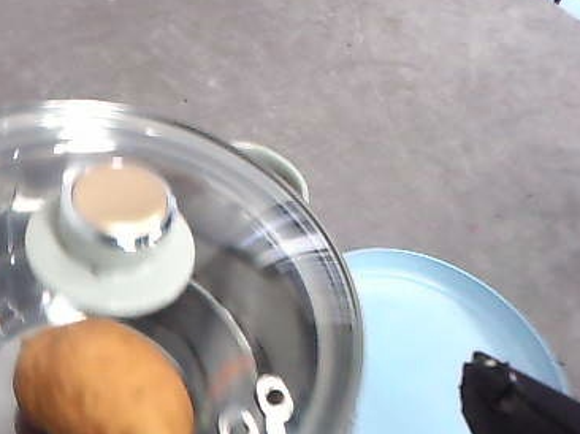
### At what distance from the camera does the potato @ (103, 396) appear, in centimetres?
around 31.9 centimetres

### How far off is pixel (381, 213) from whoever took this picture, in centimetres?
around 61.3 centimetres

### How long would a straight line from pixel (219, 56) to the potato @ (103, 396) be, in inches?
around 17.8 inches

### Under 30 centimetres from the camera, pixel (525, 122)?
no

